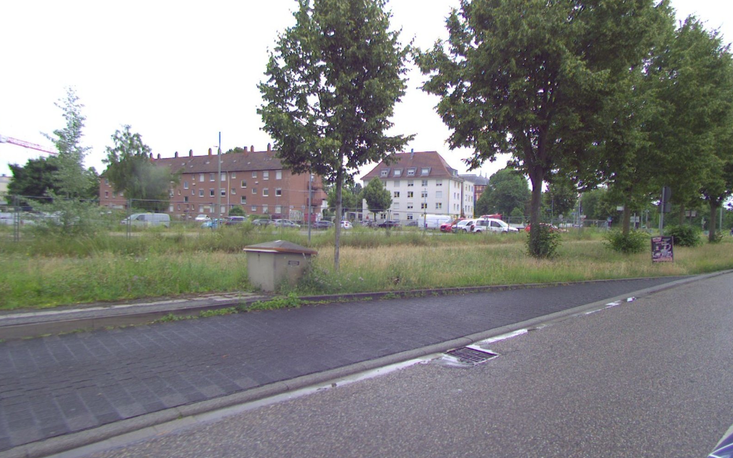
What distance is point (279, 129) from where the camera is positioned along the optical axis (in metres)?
10.0

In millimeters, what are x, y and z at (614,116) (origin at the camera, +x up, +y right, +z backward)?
(4340, 9913, -18482)

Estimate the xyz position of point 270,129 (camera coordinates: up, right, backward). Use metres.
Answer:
(2.11, -2.10, -10.00)

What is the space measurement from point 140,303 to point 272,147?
4600 millimetres

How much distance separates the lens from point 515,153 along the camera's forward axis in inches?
789

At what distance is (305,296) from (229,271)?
2.69 metres

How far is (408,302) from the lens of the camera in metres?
8.46

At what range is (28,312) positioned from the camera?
19.8ft

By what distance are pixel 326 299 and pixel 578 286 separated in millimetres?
6492

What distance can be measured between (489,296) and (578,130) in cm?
1122

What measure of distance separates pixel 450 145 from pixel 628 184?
10993mm

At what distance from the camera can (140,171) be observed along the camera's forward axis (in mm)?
60741

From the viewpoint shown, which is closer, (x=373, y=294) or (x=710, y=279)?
(x=373, y=294)

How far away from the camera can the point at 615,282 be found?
12.2 m

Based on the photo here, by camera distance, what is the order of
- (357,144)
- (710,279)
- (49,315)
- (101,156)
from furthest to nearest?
(101,156) > (710,279) > (357,144) > (49,315)

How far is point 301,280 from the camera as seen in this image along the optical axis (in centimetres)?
861

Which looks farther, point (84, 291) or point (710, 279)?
point (710, 279)

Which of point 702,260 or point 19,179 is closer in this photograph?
point 702,260

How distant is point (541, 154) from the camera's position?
689 inches

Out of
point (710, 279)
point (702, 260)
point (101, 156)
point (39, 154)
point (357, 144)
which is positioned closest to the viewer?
point (357, 144)

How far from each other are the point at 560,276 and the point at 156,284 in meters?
9.91

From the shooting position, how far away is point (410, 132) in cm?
1199

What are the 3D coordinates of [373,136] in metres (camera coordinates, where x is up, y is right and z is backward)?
(2.27, 0.18, -11.66)
